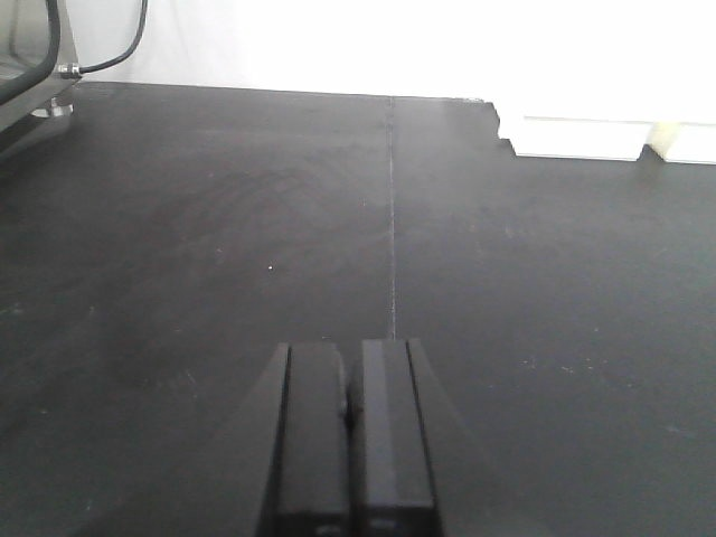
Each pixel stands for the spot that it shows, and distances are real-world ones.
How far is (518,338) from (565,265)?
0.333 feet

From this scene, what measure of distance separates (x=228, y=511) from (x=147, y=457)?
0.235m

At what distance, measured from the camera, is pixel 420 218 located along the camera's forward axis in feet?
1.570

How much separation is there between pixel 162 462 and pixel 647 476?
23.6 cm

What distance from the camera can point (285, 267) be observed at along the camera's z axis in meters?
0.409

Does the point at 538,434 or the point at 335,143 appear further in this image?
the point at 335,143

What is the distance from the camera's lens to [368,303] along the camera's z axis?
377 mm

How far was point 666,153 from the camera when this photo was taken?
1.949ft

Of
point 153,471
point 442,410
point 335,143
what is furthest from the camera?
point 335,143

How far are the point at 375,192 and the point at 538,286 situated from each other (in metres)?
0.179

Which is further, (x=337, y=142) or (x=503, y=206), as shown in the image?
(x=337, y=142)

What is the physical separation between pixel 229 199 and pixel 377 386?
0.420m

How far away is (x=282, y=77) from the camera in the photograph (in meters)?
0.790

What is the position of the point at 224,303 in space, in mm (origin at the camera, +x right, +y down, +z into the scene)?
(-82, 40, 372)

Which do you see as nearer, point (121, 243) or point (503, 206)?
point (121, 243)

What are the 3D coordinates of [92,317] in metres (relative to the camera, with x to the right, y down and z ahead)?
(-0.163, 0.047, 0.357)

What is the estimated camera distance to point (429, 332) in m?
0.354

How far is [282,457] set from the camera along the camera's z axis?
8.2 centimetres

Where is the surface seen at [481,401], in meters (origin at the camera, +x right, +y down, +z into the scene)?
(0.075, 0.087, 0.309)

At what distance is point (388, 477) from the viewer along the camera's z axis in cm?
7.6

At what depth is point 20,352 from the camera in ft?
1.079

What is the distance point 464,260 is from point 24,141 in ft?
1.581

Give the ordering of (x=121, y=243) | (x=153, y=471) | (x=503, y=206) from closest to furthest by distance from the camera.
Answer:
(x=153, y=471) → (x=121, y=243) → (x=503, y=206)
